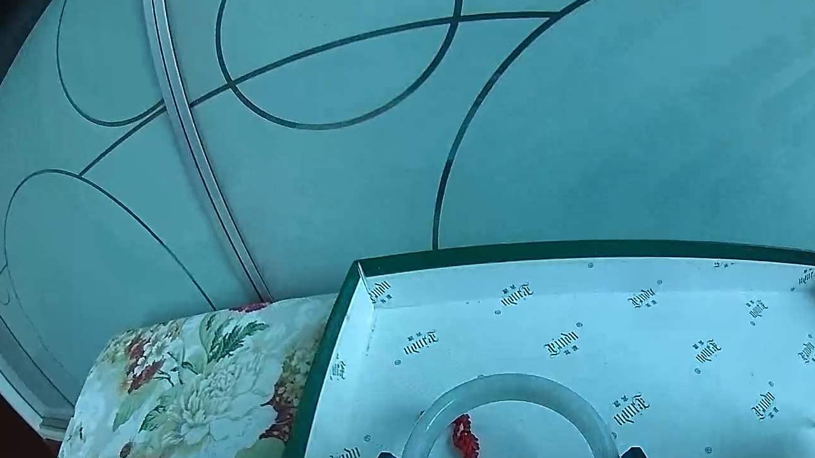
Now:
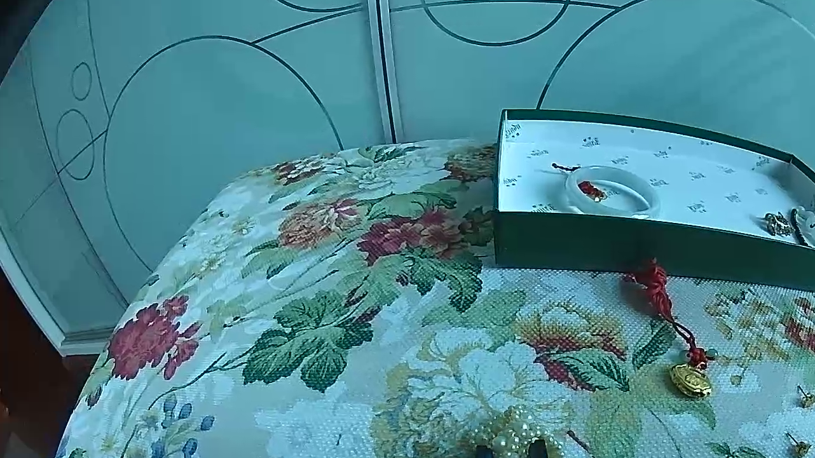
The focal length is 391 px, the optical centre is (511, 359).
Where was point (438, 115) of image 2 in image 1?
[297, 248]
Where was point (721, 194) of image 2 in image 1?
[748, 398]
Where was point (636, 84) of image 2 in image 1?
[600, 155]
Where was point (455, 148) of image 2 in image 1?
[302, 332]
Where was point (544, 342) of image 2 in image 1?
out of view
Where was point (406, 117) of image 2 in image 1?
[256, 257]
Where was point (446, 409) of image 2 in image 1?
out of view
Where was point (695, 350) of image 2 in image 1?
out of view
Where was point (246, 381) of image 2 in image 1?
out of view
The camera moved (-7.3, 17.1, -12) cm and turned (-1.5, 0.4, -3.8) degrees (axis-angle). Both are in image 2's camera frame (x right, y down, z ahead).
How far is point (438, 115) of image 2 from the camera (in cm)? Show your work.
In image 1: (297, 248)
Lens distortion: too large to triangulate
Depth: about 36.6 cm
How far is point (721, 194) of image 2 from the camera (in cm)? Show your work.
In image 1: (748, 398)
Lens distortion: too large to triangulate
Depth: about 28.9 cm
